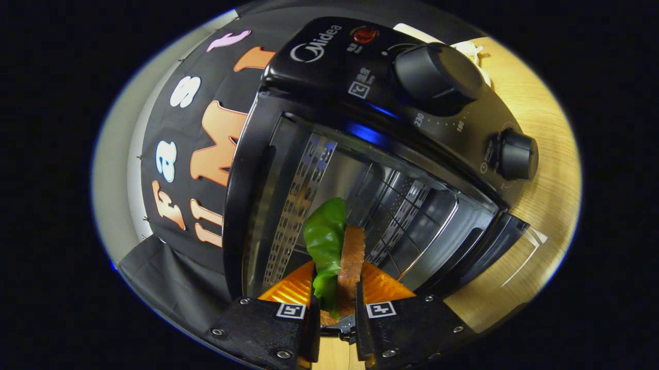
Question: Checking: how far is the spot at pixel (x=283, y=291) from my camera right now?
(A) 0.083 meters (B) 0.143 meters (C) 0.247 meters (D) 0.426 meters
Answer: (A) 0.083 meters

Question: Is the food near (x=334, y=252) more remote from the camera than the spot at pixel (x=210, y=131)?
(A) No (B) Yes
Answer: (A) No

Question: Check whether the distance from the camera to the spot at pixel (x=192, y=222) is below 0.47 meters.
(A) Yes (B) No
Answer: (B) No

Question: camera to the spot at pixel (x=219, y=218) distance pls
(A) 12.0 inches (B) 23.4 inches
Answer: (B) 23.4 inches

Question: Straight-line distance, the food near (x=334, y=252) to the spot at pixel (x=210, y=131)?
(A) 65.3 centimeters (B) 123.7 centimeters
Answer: (A) 65.3 centimeters

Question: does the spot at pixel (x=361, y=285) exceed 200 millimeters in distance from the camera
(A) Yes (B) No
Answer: (B) No

